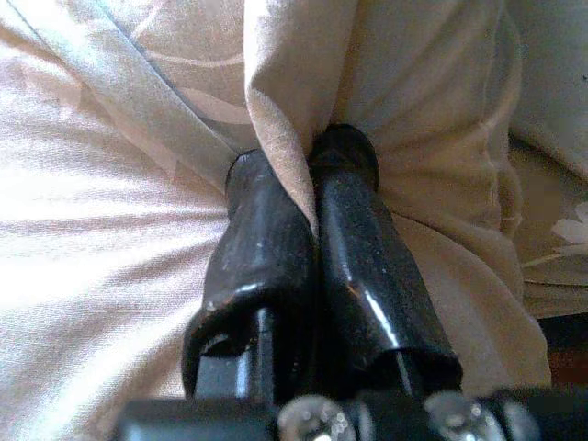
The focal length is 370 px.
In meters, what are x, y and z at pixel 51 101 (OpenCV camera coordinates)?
(-0.060, -0.028, 0.089)

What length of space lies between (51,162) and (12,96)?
18 mm

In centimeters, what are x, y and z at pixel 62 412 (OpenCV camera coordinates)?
(-4.8, 4.0, 7.4)

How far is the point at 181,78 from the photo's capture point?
0.272 ft

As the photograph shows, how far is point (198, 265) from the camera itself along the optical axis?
0.286ft

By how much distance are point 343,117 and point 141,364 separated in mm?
74

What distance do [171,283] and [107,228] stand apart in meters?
0.021

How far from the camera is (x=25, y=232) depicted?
8.6 centimetres

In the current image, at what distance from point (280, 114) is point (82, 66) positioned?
0.050m

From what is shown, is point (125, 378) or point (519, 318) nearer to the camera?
point (125, 378)

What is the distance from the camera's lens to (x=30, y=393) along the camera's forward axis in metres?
0.075

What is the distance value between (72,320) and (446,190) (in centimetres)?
10.1

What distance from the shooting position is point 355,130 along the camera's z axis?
0.296ft

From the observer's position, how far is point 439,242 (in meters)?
0.102

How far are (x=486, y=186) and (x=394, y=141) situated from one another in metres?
0.034

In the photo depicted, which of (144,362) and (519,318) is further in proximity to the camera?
(519,318)

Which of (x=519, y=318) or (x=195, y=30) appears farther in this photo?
(x=519, y=318)

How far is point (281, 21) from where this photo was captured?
61 millimetres

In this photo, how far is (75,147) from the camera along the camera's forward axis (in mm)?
90

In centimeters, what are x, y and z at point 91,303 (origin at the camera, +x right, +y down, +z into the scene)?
(-4.6, 1.9, 8.1)

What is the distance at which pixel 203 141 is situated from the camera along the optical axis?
0.282 ft
